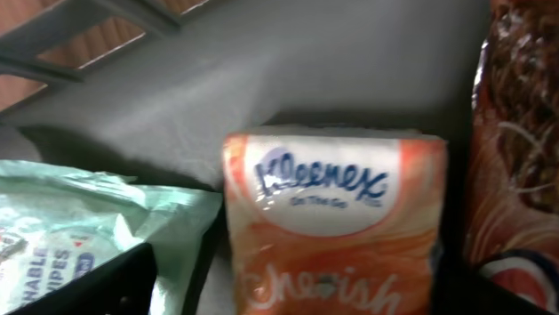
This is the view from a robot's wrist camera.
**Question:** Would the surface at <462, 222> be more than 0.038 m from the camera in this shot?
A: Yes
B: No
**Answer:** A

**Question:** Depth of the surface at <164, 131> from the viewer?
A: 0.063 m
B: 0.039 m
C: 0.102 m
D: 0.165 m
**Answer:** C

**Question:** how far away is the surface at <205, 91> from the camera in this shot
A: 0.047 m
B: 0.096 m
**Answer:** B

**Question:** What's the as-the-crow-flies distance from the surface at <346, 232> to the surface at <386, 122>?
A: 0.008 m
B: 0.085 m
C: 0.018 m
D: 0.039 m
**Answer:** D

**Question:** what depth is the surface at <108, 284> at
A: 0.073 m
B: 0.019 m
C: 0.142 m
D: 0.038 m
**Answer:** A

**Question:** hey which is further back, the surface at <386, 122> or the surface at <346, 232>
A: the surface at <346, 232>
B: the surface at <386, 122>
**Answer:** B

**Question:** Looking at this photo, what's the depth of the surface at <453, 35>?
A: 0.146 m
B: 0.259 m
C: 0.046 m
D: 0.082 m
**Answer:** D

